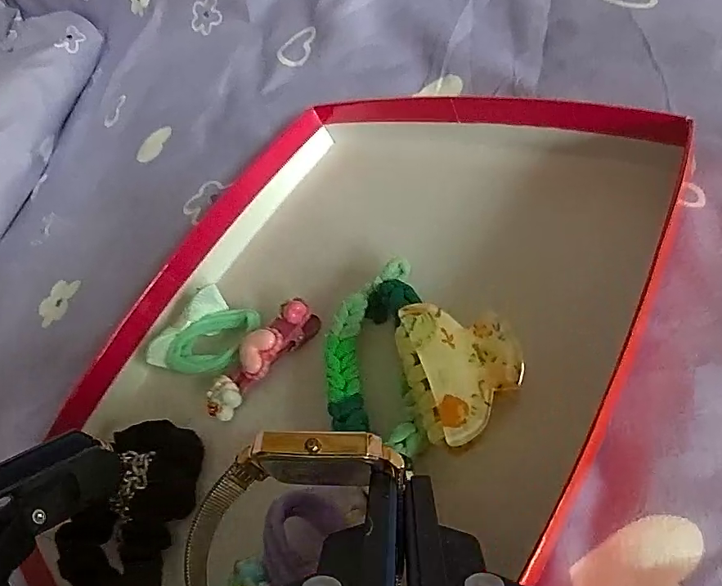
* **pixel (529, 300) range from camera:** 170 mm
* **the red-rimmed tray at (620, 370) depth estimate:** 111 mm
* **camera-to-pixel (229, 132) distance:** 349 mm
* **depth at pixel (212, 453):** 186 mm
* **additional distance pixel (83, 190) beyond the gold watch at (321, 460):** 304 mm
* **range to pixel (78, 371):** 259 mm
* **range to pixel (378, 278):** 197 mm
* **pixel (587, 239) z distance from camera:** 175 mm
